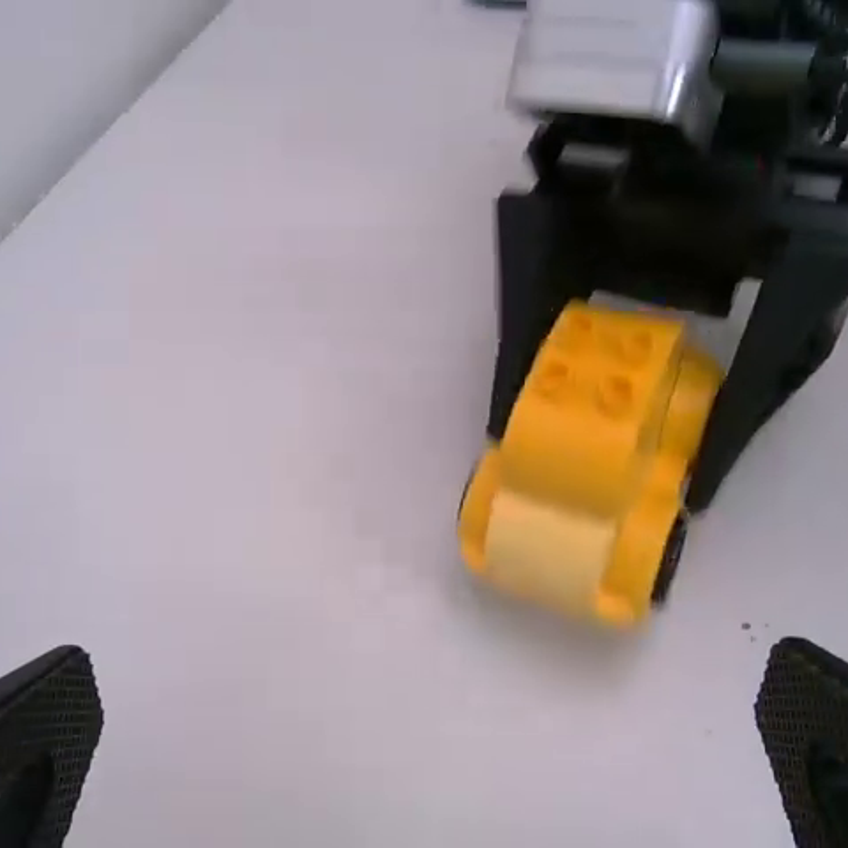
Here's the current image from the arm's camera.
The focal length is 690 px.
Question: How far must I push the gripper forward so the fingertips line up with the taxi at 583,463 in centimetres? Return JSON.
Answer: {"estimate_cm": 7.9}

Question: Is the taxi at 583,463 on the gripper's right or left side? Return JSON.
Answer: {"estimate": "right"}

